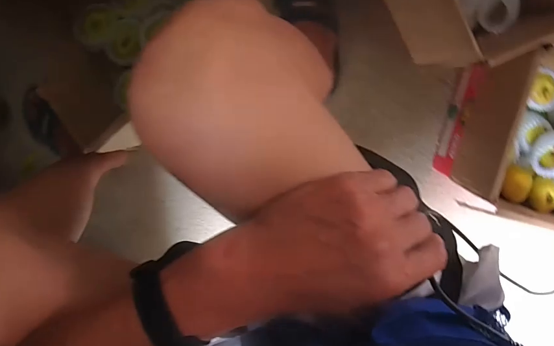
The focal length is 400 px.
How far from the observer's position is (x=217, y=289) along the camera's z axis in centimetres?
23.1

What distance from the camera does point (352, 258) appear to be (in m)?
0.22

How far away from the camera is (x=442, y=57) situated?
1.666 ft

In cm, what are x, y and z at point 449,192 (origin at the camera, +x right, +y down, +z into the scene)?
(34.3, 3.7, 74.6)

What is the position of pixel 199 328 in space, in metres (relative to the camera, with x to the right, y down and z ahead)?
(-0.051, 0.093, 0.230)

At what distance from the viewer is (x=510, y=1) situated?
0.56 m

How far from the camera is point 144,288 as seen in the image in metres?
0.24

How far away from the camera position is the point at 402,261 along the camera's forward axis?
228 mm

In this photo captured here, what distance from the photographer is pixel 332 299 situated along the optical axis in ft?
0.73

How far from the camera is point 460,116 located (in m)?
0.66

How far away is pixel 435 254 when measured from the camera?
0.783 ft
